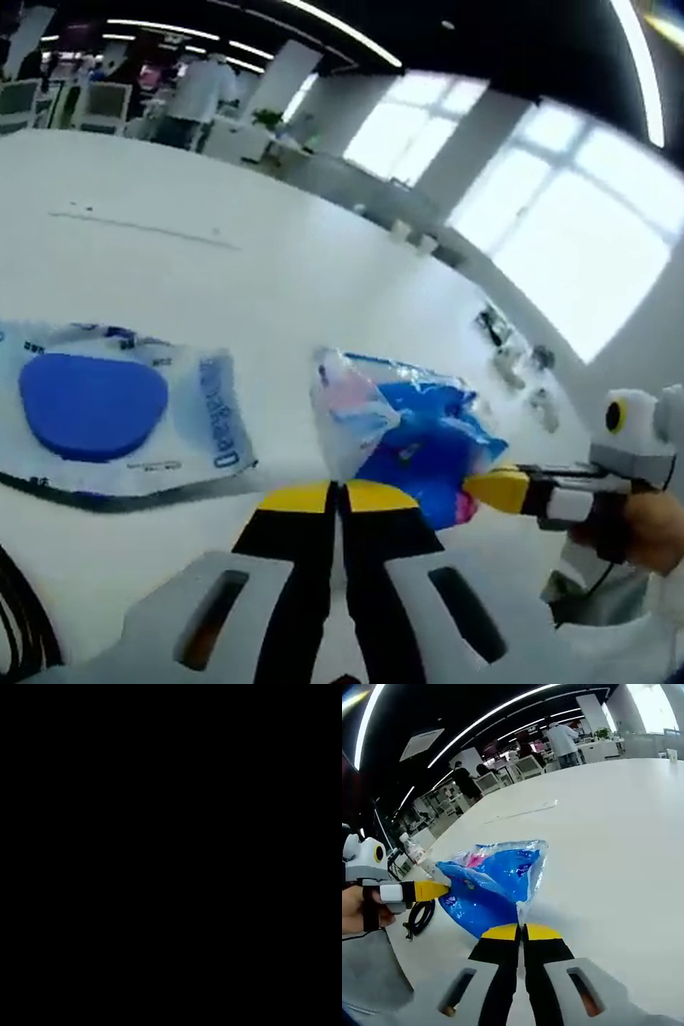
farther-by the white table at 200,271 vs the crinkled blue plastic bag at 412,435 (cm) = 16.1
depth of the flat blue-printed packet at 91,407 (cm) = 13.2
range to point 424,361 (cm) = 45.6
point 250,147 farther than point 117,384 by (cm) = 227.8
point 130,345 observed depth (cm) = 18.4
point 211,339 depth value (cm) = 24.9
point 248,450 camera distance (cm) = 16.2
